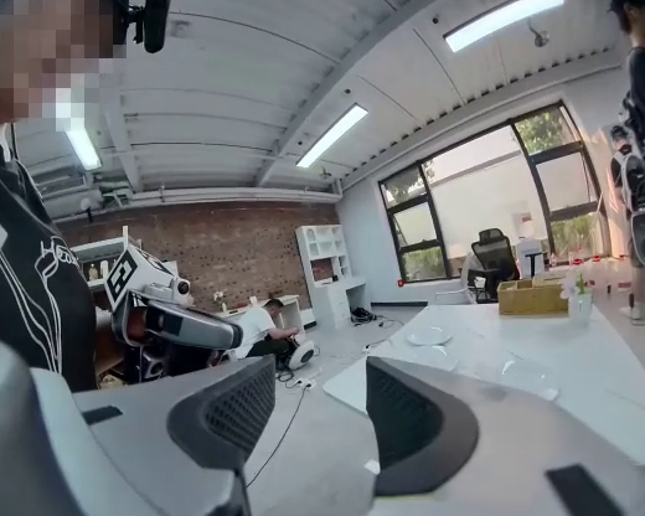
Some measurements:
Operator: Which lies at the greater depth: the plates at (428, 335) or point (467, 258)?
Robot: point (467, 258)
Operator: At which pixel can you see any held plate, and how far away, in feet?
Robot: not visible
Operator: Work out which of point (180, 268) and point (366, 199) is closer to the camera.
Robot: point (180, 268)
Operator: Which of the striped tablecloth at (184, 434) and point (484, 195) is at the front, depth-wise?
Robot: not in the image
